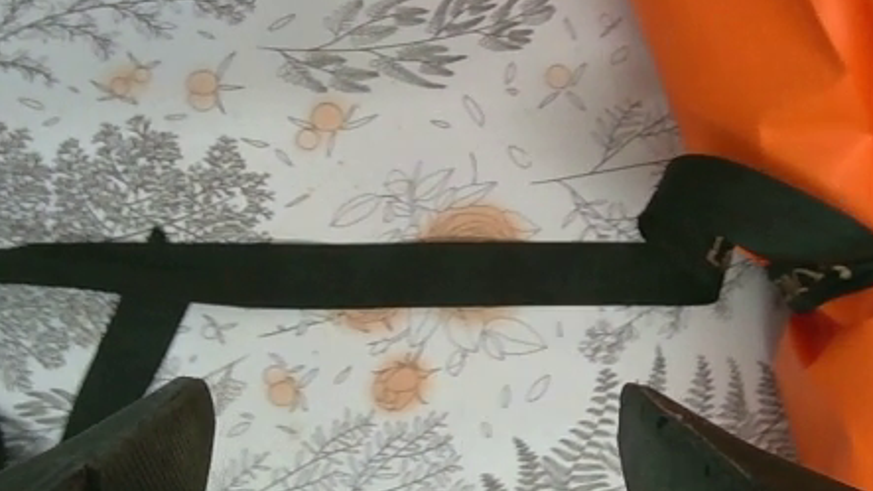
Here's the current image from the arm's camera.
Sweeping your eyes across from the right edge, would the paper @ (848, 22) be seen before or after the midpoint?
before

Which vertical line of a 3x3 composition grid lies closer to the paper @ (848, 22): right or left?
right

